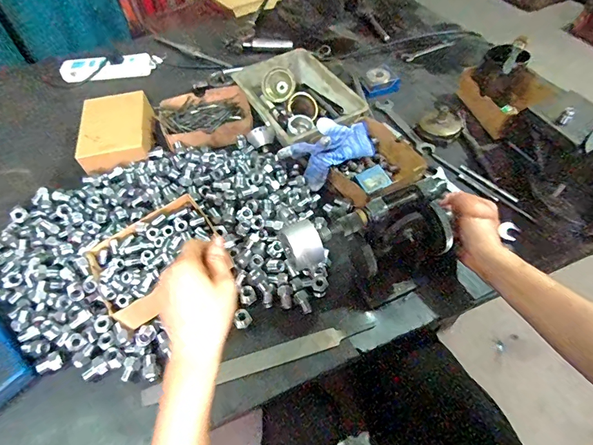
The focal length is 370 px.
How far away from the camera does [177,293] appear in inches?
12.38

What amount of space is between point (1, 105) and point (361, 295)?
0.900 meters

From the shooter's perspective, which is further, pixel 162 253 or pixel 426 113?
pixel 426 113

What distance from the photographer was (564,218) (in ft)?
1.906

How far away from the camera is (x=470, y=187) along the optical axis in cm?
63.4

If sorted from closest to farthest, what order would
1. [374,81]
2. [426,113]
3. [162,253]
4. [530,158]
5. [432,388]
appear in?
[162,253] < [432,388] < [530,158] < [426,113] < [374,81]

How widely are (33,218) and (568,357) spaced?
782mm

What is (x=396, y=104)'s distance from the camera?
759mm

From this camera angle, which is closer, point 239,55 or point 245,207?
point 245,207

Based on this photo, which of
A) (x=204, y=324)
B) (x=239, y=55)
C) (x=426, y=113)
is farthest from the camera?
(x=239, y=55)

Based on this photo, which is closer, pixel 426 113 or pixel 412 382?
pixel 412 382

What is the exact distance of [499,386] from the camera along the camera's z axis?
100.5 centimetres

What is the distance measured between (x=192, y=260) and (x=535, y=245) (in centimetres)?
56.5

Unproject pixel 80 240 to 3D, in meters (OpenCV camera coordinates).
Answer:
(-0.331, 0.028, 0.550)

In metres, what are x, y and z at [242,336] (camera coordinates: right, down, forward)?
(-0.072, 0.152, 0.485)

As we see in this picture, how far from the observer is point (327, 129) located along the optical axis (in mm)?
613

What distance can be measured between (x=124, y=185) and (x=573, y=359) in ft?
2.249

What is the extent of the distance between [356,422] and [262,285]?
0.259 m

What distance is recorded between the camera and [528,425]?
3.126 feet

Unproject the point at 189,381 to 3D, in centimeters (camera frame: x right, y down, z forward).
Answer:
(-8.9, 13.1, 29.8)

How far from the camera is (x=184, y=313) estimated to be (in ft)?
1.027

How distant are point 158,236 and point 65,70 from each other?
2.181 feet

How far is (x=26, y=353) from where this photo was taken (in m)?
0.459
